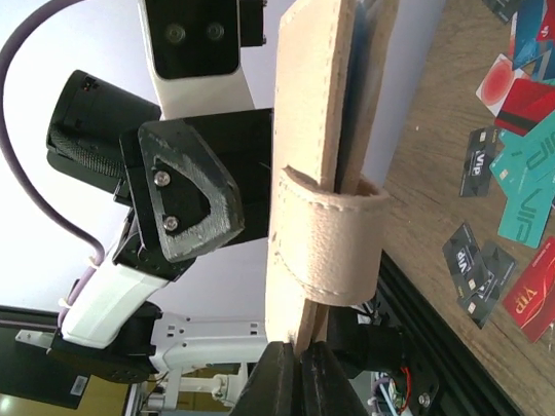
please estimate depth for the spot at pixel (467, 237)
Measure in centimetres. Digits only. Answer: 47
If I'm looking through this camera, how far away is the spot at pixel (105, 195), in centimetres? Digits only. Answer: 74
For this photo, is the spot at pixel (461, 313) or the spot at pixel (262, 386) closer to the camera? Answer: spot at pixel (262, 386)
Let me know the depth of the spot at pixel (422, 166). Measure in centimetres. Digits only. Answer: 60
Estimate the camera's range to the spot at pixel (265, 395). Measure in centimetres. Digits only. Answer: 7
